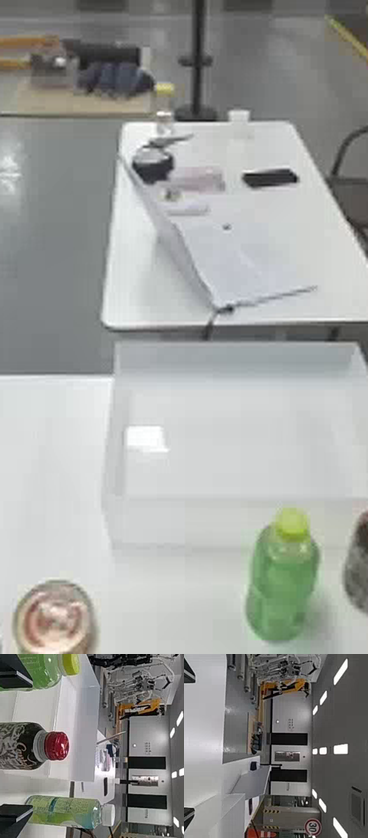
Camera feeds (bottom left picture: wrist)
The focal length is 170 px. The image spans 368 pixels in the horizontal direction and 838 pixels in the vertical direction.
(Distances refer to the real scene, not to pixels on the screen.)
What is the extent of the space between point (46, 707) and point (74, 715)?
0.884 feet

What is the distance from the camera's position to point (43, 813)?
0.332 meters

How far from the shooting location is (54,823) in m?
0.331

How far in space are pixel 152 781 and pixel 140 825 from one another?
2.693 m

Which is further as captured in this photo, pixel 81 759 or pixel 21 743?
pixel 81 759

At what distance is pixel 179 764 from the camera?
293.59 inches

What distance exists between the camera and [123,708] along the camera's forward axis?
6.437 m

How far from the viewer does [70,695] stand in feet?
1.847

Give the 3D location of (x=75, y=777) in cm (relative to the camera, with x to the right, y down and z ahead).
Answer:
(-5.1, 10.3, 55.2)

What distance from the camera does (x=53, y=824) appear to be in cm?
33.6

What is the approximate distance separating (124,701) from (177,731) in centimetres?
362.8

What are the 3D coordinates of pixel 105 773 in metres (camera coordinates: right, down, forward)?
(0.126, 0.248, 1.519)

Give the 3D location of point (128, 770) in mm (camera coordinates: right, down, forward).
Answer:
(2385, 1573, 10649)

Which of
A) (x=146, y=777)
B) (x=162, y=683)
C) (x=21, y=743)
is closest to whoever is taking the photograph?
(x=21, y=743)

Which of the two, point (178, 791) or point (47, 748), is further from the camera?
point (178, 791)

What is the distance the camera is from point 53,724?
1.025ft

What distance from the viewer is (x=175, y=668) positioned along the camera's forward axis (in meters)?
6.191

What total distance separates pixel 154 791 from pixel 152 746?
110.48 inches

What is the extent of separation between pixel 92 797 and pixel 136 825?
994.1cm

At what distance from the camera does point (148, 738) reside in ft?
35.001

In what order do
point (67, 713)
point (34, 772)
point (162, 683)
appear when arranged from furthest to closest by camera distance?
1. point (162, 683)
2. point (67, 713)
3. point (34, 772)

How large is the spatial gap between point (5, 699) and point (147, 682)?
3935 millimetres

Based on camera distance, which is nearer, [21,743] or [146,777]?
[21,743]
